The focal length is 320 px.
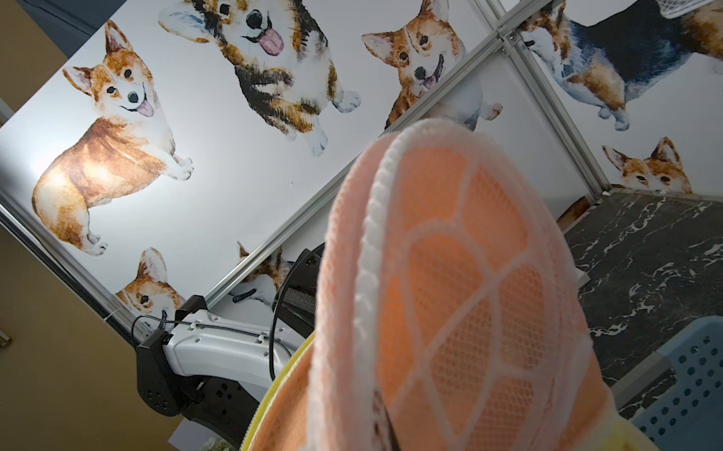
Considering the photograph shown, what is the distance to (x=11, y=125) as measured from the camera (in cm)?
63.6

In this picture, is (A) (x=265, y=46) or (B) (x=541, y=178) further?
(B) (x=541, y=178)

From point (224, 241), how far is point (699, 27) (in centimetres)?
86.6

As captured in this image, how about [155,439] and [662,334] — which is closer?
[662,334]

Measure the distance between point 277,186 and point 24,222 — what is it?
53.0 cm

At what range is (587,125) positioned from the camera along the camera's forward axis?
69.8 centimetres

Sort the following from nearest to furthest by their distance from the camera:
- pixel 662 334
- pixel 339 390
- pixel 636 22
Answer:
1. pixel 339 390
2. pixel 662 334
3. pixel 636 22

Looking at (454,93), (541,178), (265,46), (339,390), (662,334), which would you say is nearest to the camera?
(339,390)

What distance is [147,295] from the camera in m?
0.72

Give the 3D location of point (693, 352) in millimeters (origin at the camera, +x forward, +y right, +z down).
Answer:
(335, 343, 122)

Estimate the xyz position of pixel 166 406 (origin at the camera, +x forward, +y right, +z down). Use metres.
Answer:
(0.433, -0.268, 0.231)

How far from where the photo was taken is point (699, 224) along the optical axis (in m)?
0.52

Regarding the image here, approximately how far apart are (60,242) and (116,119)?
0.29 m

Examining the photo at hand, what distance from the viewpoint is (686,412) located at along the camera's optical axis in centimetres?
34.2

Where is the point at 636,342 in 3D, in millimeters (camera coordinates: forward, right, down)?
(452, 385, 152)

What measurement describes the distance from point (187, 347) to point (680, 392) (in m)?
0.56

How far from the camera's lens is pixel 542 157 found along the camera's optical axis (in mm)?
758

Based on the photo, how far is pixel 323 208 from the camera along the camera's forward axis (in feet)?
2.39

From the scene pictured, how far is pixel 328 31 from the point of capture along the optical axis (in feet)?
2.18

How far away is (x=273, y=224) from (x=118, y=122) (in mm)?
376

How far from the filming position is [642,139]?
60.5 centimetres

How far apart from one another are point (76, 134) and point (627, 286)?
107.5 cm
